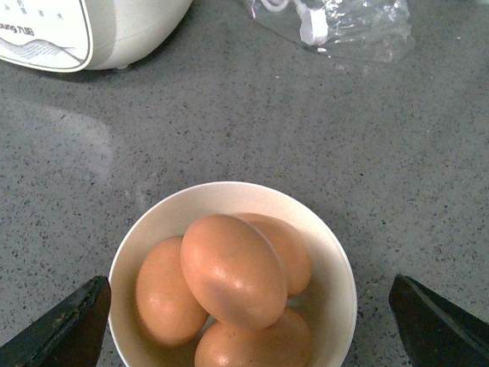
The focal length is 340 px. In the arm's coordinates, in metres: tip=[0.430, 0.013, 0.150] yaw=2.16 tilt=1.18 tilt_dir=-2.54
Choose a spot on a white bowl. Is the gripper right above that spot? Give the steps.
White bowl: at (328, 304)
Spot straight below the gripper: (237, 345)
Error right in the picture ≈ 0.046 m
Error up in the picture ≈ 0.022 m
Picture right, in the arm's axes = (cos(yaw), sin(yaw)) = (cos(2.16), sin(2.16)) = (-0.556, 0.831)
Picture up, in the arm's axes = (-sin(yaw), cos(yaw)) = (-0.831, -0.556)
Move = error right * picture right + error up * picture up = 0.046 * (-0.556, 0.831) + 0.022 * (-0.831, -0.556) = (-0.044, 0.026) m
New position = tip + move = (0.430, 0.013) + (-0.044, 0.026) = (0.386, 0.039) m
Length of the move = sqrt((-0.044)^2 + 0.026^2) = 0.051 m
Lined up (within 0.02 m)? 0.051 >= 0.02, so no
